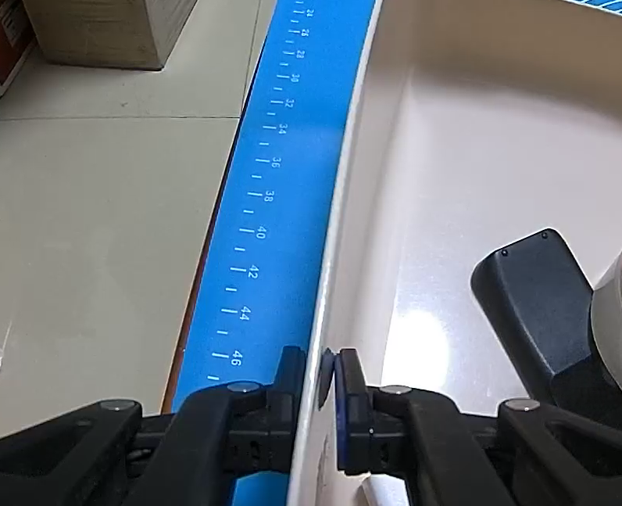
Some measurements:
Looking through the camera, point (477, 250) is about 0.253 m away.
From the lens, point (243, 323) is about 0.231 m away.
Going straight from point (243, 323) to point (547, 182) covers 0.163 m.
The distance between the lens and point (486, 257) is 0.239 m.
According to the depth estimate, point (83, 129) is 0.890 m from the camera.
